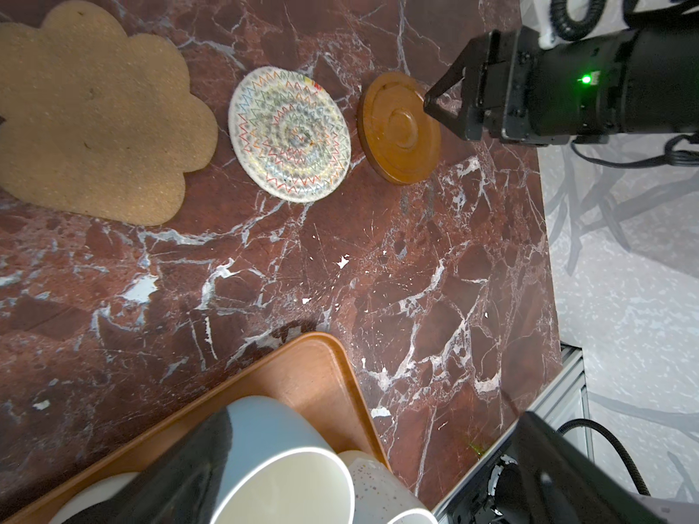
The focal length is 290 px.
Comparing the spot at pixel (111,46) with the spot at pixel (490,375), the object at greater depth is the spot at pixel (490,375).
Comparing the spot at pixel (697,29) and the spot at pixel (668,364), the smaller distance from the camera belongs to the spot at pixel (697,29).
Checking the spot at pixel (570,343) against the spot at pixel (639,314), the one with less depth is the spot at pixel (639,314).
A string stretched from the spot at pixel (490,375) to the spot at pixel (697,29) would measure 385 mm.
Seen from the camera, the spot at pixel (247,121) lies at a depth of 240 mm.
